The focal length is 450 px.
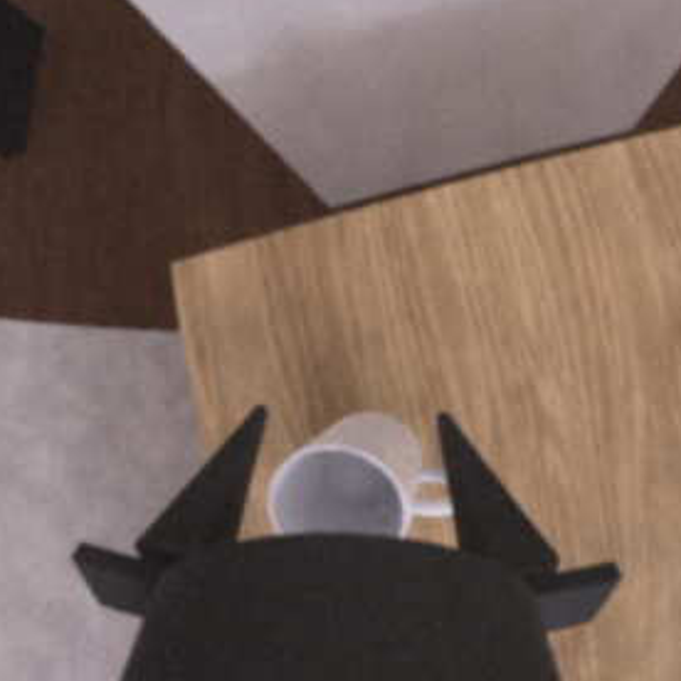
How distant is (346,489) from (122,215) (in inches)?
55.96

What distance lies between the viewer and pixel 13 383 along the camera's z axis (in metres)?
0.53

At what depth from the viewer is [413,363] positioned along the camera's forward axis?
345 millimetres

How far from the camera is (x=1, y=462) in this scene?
47.7 centimetres

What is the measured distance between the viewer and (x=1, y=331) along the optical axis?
517mm

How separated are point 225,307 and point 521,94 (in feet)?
2.46

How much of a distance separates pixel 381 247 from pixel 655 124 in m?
1.23

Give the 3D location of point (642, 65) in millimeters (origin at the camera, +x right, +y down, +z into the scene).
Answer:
(639, -542, 664)

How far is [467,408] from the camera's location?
33.6 centimetres

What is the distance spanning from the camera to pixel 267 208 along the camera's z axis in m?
1.28

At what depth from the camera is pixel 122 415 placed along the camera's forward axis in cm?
74.7

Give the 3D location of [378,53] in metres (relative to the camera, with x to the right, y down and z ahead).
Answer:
(0.054, -0.419, 0.567)

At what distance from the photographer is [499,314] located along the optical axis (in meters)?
0.33
